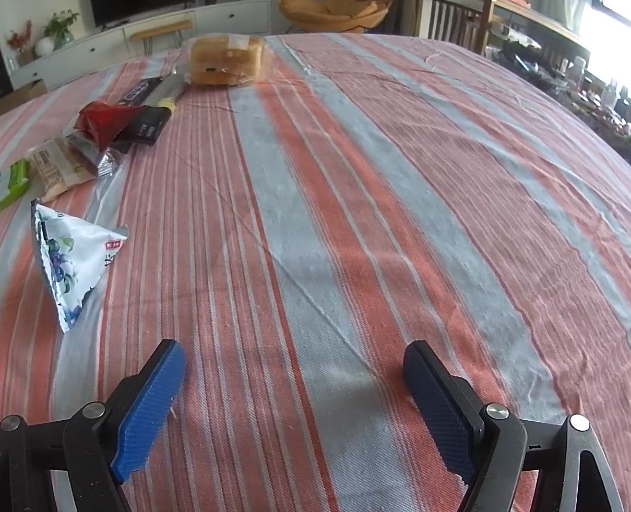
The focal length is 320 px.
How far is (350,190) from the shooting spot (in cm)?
17.6

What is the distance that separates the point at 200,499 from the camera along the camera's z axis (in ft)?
0.25

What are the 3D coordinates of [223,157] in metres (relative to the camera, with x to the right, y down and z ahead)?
(-0.059, -0.064, 0.195)

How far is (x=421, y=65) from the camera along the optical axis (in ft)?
1.20

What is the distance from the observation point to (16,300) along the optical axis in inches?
4.61

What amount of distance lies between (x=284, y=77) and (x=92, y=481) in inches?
13.62

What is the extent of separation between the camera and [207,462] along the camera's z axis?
87 millimetres

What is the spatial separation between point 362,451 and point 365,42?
54.4 centimetres

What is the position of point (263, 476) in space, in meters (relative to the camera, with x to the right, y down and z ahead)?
(-0.015, 0.072, 0.085)

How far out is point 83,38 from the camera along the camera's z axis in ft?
5.42

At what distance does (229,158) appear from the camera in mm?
195

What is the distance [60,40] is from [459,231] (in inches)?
127.25

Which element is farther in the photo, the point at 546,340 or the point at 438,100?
the point at 438,100

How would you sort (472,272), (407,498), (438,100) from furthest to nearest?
1. (438,100)
2. (472,272)
3. (407,498)

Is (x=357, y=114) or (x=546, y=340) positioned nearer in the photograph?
(x=546, y=340)

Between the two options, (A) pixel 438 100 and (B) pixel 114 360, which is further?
(A) pixel 438 100

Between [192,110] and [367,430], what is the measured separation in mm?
269

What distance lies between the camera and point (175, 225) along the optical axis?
6.10 inches

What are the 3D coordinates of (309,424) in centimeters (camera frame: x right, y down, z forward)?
(-0.1, 5.7, 9.8)

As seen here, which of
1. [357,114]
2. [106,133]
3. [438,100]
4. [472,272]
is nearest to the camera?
[472,272]

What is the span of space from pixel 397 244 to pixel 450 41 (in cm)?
219.2

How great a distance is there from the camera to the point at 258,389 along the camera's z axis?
0.345 ft

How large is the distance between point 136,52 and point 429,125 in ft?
9.00
